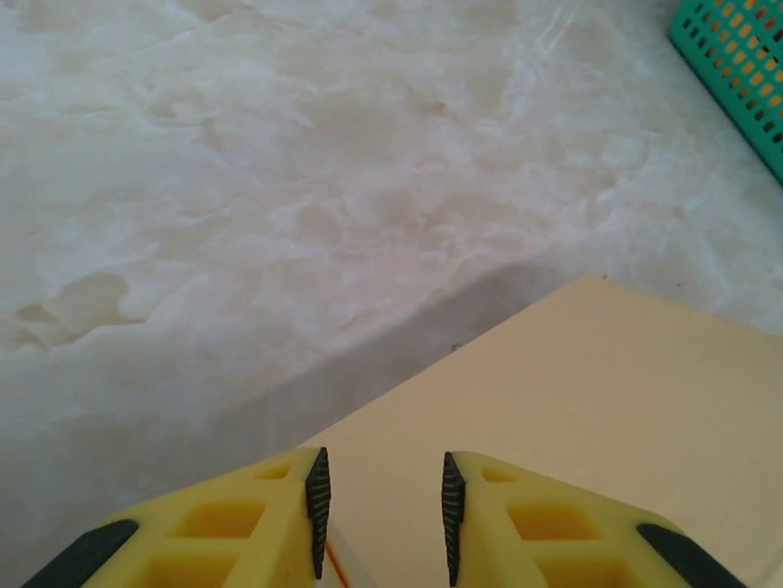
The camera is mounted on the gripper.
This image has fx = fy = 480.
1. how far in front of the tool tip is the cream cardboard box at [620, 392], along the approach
Around 6.6 cm forward.
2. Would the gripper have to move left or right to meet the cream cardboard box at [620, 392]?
Right, as far as I can tell.
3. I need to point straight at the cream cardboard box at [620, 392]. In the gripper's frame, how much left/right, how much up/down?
You'd move 8.1 cm right and 3.0 cm down.
